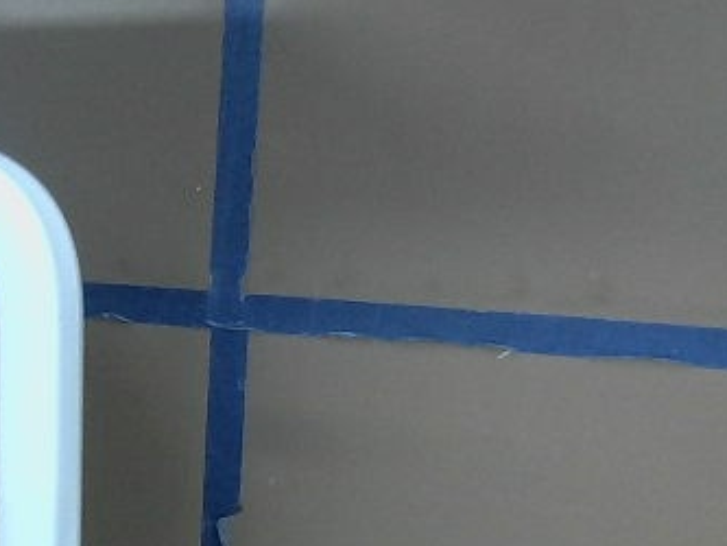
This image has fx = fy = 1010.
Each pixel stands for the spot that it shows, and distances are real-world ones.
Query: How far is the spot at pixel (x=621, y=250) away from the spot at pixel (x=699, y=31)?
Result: approximately 5.3 cm
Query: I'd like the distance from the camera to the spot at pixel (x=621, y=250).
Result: approximately 25.1 cm
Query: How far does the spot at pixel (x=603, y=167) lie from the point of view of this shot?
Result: approximately 25.0 cm
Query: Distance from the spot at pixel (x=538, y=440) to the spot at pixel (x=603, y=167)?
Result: approximately 6.9 cm
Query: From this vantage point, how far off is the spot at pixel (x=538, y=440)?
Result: approximately 25.5 cm
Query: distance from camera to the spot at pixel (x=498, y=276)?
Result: approximately 25.3 cm
